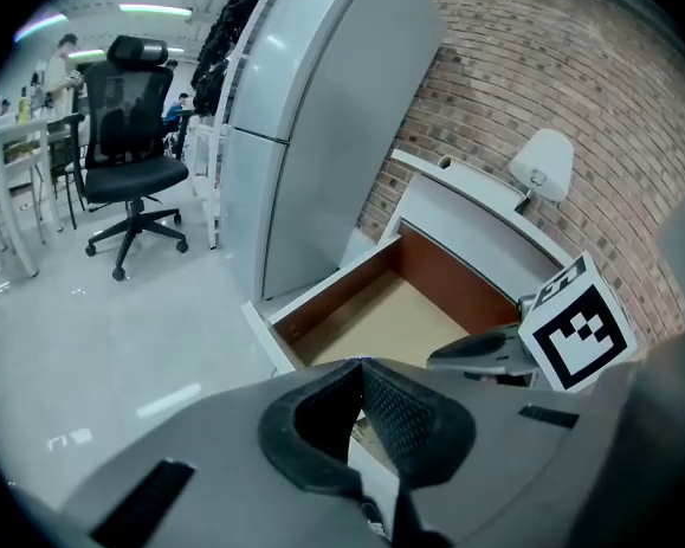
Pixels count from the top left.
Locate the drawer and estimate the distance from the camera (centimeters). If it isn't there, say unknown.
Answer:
(376, 318), 32.9 cm
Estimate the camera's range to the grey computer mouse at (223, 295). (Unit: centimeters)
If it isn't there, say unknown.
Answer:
unknown
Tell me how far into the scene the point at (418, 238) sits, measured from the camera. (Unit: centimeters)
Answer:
From the viewpoint of this photo, the point at (418, 238) is 30.6 cm away.
